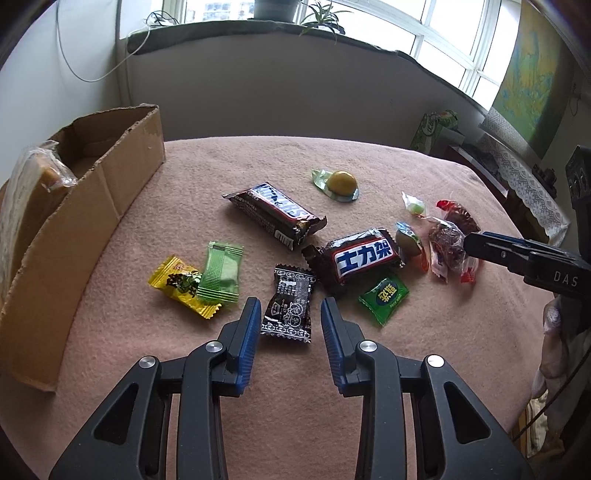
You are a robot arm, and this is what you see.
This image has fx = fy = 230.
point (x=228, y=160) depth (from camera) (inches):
9
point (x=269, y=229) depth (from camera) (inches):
6
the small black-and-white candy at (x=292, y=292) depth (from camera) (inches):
5
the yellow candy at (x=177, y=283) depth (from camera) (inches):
5
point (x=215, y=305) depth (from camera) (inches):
5
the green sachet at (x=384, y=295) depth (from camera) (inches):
6
